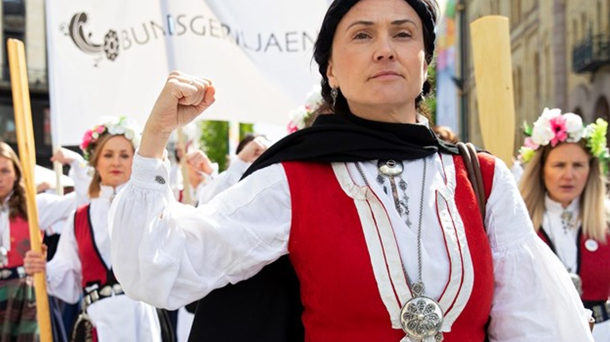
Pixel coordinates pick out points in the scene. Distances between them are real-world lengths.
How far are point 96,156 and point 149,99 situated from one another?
1.05 m

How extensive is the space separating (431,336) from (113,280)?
2.91m

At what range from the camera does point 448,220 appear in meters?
2.23

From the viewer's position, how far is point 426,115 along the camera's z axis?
270 centimetres

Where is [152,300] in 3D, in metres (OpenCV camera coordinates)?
(-0.35, 0.30, 2.02)

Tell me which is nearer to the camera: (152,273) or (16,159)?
(152,273)

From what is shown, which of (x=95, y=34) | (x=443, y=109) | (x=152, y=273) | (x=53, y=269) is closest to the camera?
(x=152, y=273)

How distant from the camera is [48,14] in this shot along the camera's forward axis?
5.82 meters

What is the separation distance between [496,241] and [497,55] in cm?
172

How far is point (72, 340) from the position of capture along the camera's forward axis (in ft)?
15.7

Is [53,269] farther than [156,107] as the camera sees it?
Yes

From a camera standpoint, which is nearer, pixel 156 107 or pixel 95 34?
pixel 156 107

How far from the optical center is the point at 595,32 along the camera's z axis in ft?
104

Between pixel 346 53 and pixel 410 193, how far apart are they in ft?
1.27

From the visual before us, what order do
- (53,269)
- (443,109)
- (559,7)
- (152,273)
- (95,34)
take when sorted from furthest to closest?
1. (443,109)
2. (559,7)
3. (95,34)
4. (53,269)
5. (152,273)

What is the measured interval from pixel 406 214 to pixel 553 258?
16.0 inches

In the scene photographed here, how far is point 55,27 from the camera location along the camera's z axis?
19.0 feet

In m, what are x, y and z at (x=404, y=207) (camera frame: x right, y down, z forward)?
(0.24, 0.09, 2.23)

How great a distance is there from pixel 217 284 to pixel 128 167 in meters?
3.06

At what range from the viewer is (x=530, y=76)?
136 ft

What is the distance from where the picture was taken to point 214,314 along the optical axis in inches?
89.2

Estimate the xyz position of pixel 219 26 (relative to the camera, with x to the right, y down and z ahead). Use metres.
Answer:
(-0.61, -1.01, 6.25)

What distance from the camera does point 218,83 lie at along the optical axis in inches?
243
